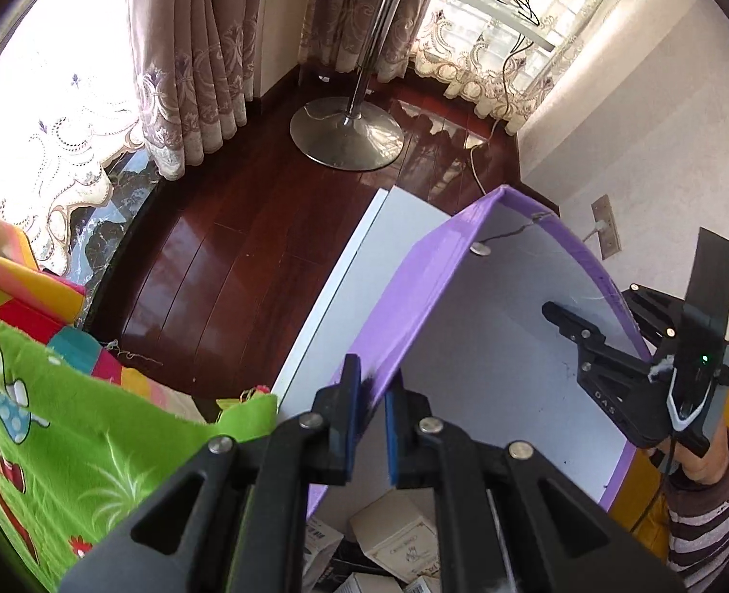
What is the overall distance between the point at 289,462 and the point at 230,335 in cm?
72.0

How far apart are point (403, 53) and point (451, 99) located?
1.054 feet

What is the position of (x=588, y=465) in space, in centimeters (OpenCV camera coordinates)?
(19.4, 15.1, 17.1)

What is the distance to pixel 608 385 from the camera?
133 millimetres

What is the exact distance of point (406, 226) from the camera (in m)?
0.322

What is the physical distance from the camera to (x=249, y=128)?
889mm

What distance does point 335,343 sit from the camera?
26.1cm

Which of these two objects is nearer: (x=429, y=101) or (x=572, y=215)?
(x=572, y=215)

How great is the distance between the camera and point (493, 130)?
113.9cm

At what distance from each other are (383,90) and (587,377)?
1468 mm

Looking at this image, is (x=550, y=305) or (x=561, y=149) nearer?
(x=550, y=305)

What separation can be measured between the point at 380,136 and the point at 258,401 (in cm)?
104.7

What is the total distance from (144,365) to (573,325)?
87.7 centimetres

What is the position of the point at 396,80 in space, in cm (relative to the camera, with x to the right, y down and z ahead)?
(14.3, -100.9, 110.7)

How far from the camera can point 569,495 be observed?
45 mm

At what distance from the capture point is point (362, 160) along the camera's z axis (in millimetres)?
946

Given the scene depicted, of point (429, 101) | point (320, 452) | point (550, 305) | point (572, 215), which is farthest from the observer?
point (429, 101)

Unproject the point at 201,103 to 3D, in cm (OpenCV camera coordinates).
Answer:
(-42.8, -49.3, 55.8)

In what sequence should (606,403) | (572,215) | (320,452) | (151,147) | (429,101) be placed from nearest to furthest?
(320,452) → (606,403) → (151,147) → (572,215) → (429,101)

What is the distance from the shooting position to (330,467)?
0.219 feet

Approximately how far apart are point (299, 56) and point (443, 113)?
0.719 m

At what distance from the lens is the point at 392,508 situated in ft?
0.593

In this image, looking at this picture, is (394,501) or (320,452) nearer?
(320,452)
